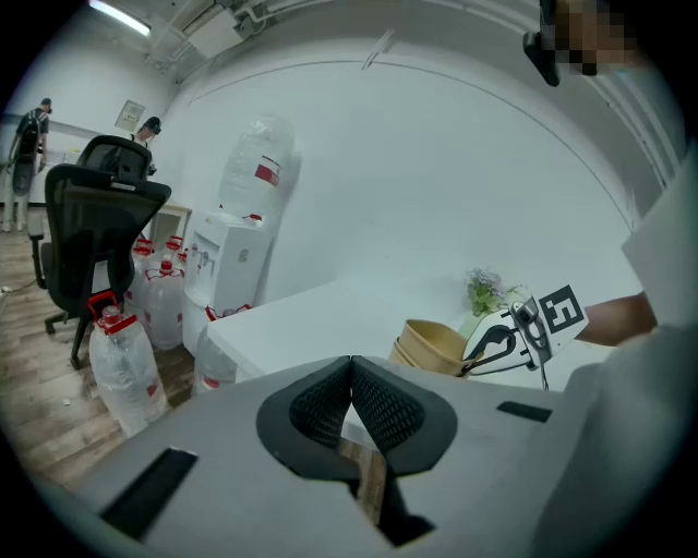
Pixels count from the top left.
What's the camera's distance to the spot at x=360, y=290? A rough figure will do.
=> roughly 765 millimetres
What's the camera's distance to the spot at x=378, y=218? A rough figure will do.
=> roughly 714 millimetres
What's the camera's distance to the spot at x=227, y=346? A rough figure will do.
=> roughly 177 millimetres
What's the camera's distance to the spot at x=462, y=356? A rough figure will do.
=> roughly 212 millimetres
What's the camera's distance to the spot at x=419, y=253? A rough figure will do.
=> roughly 688 millimetres
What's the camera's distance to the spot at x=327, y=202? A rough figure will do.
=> roughly 761 millimetres
